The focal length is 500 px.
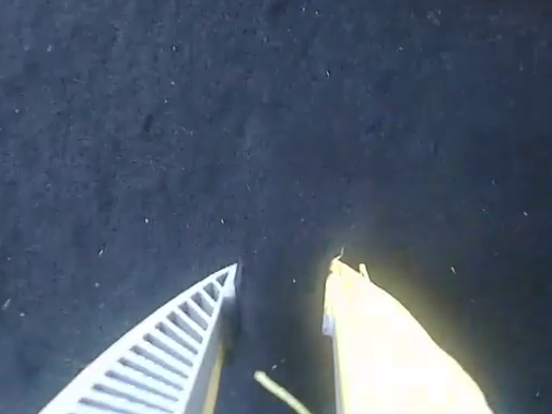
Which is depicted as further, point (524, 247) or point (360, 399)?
point (524, 247)

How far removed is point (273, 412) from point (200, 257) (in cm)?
5.3

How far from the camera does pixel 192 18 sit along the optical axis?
0.19 metres

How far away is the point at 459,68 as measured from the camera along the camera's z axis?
172 millimetres

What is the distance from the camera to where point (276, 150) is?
0.17m

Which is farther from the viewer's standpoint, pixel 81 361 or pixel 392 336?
pixel 81 361

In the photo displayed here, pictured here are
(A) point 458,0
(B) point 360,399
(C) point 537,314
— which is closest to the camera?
(B) point 360,399

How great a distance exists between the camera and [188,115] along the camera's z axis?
17.6cm

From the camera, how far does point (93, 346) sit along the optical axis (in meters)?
0.16

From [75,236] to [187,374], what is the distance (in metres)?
0.09

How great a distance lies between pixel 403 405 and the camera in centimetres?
8.6

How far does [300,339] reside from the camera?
0.502 ft

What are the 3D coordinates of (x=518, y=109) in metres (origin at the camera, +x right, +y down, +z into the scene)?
(0.082, -0.033, 0.166)

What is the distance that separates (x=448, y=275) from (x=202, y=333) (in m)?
0.08

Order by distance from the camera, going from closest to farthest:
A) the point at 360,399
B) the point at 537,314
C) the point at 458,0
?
1. the point at 360,399
2. the point at 537,314
3. the point at 458,0

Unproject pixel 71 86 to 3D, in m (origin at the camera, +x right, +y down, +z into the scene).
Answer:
(-0.074, -0.043, 0.182)

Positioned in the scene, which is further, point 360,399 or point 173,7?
point 173,7

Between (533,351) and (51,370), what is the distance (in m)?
0.15

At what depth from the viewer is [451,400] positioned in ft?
0.28

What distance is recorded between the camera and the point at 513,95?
0.17 m

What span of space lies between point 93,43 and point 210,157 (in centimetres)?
6.5

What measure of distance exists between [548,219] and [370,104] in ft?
0.23

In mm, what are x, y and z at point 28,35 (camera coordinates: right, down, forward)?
(-92, -64, 189)
